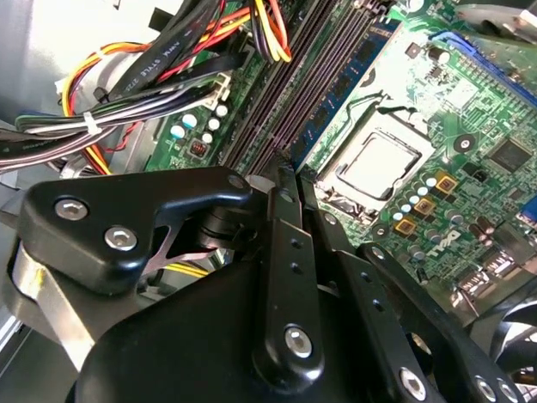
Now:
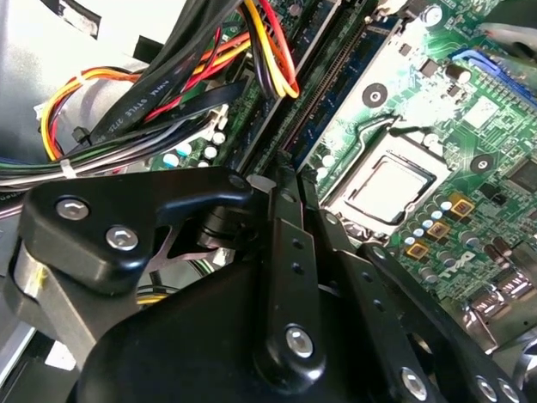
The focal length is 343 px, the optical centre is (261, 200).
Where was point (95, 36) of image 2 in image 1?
[117, 6]
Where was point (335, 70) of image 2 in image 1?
[327, 51]
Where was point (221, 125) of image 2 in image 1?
[224, 97]
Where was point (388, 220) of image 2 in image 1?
[378, 196]
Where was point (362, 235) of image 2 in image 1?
[353, 210]
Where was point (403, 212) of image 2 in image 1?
[391, 188]
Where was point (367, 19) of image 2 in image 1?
[356, 3]
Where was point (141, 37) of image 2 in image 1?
[156, 9]
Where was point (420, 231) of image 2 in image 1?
[407, 207]
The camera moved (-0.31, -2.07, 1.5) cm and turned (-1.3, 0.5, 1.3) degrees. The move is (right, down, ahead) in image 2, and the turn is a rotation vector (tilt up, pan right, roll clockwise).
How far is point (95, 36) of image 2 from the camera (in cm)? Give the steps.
Same point in image 1: (117, 6)
Lens distortion: small
Corrected for the turn = (117, 6) rotated by (1.3, -0.5, -1.3) degrees = (107, -2)
Disparity in y = -2 − 36 = -38 px
Pixels from centre = -2 − 200 = -202 px
Depth = (focal length × move down − pixels from centre × move ahead) / disparity = (343 × (-2.07) − (-202) × 1.5) / (-38) = (-710.01 − (-303)) / (-38) = -407.01 / (-38) = 10.7 cm
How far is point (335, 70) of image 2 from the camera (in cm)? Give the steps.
Same point in image 1: (327, 51)
Lens distortion: small
Corrected for the turn = (327, 51) rotated by (1.3, -0.5, -1.3) degrees = (321, 40)
Disparity in y = 40 − 70 = -30 px
Pixels from centre = 40 − 200 = -160 px
Depth = (focal length × move down − pixels from centre × move ahead) / disparity = (343 × (-2.07) − (-160) × 1.5) / (-30) = (-710.01 − (-240)) / (-30) = -470.01 / (-30) = 15.7 cm
